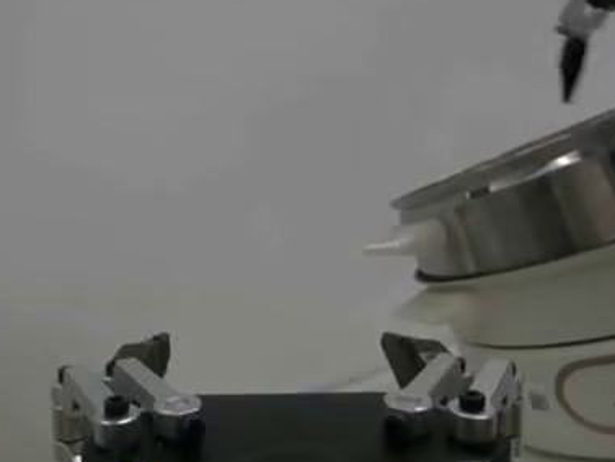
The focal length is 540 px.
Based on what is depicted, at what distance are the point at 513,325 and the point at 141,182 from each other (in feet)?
1.636

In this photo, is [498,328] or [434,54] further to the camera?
[434,54]

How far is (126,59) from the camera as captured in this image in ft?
2.250

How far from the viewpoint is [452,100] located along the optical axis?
73.4 cm

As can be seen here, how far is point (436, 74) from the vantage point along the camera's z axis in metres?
0.728

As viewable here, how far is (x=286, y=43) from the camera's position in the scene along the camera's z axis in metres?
0.705

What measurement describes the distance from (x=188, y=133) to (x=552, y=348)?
1.653ft

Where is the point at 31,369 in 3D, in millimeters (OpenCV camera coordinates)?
(-382, 192, 707)

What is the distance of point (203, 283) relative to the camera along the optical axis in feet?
2.370

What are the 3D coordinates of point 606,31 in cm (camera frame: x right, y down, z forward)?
(39.1, -26.3, 74.2)

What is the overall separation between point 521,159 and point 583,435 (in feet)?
0.598

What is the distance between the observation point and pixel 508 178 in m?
0.362

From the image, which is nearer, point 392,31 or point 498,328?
point 498,328

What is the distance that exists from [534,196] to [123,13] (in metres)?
0.571

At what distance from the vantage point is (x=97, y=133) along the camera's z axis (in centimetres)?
69.0

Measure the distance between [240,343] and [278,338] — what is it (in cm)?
5.2

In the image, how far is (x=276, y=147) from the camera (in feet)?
2.349

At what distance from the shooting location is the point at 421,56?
0.724m

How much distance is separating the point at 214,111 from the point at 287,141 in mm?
106

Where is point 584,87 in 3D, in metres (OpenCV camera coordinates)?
(0.364, -0.190, 0.743)

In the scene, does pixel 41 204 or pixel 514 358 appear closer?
pixel 514 358
